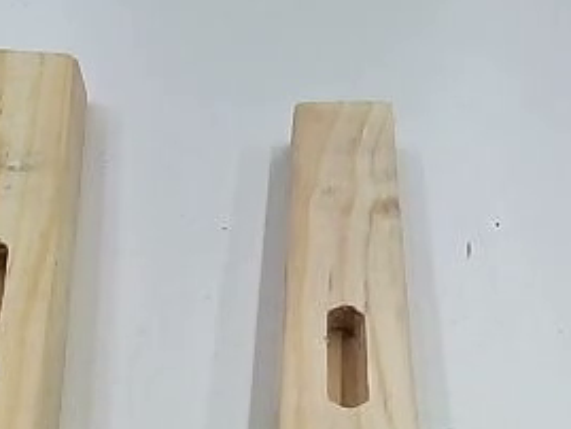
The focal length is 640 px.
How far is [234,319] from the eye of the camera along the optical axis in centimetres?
19.5

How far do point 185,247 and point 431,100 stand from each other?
0.415 feet

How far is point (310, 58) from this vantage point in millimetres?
290

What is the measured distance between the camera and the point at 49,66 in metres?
0.25

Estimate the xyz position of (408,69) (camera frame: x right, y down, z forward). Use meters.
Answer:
(0.053, -0.061, 0.291)

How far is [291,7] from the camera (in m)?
0.32

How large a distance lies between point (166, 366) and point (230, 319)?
0.02 m

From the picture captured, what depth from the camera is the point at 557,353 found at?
0.19 meters

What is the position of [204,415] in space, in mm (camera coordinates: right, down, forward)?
(-22, 55, 171)

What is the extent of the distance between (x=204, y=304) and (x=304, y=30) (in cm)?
15.4

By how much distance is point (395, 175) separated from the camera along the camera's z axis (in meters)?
0.21

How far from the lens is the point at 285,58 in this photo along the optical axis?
28.8 centimetres

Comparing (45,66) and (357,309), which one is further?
(45,66)

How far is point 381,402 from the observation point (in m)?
0.15

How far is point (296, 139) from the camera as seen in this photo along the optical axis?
0.22 meters

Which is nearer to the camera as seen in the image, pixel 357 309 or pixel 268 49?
pixel 357 309

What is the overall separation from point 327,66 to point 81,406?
178 millimetres

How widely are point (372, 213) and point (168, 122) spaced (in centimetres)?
9.6

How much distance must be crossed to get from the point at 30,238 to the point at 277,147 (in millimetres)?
97

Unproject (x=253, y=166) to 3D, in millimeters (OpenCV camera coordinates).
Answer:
(-12, -17, 243)
